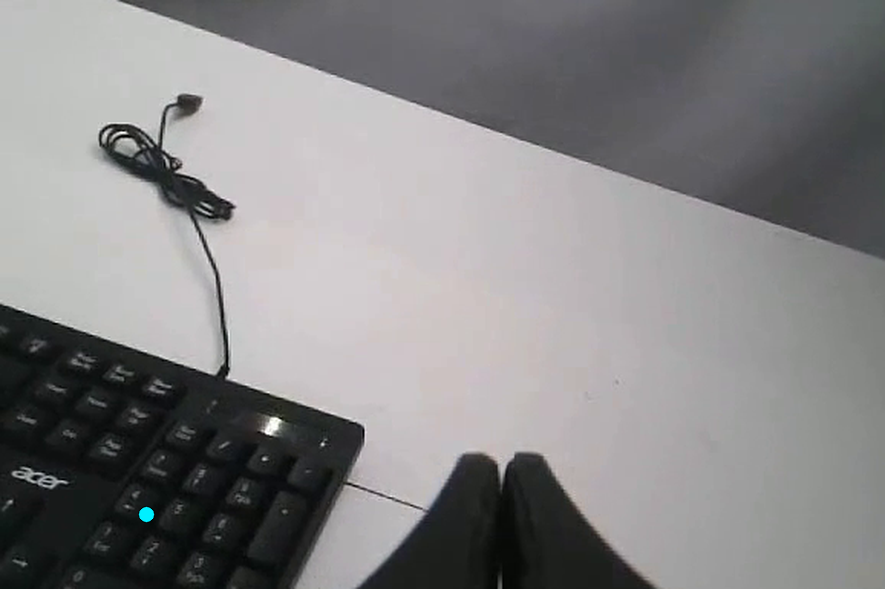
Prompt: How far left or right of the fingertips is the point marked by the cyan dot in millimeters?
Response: 139 millimetres left.

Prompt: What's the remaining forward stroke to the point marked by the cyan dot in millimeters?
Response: 166 millimetres.

